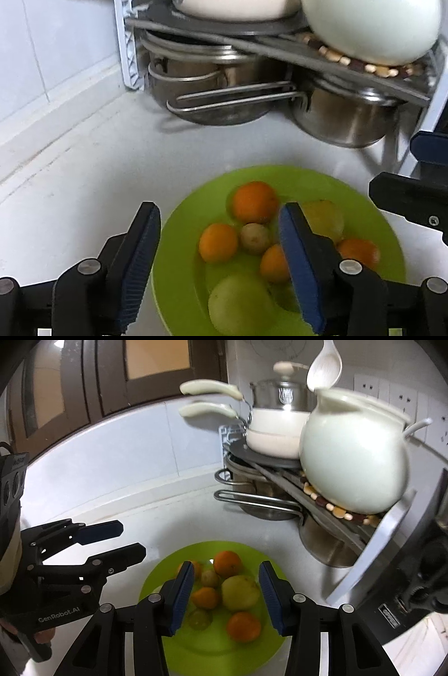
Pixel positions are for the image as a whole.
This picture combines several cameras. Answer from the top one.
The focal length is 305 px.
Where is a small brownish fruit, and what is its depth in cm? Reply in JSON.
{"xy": [254, 237], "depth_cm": 23.7}
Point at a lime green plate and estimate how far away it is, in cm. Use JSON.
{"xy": [360, 201], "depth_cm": 27.7}
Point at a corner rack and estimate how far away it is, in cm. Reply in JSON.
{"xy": [338, 65], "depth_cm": 27.1}
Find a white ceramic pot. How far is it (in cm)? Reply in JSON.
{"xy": [371, 4], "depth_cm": 22.0}
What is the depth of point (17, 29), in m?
0.276
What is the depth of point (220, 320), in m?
0.175
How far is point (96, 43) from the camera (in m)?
0.390
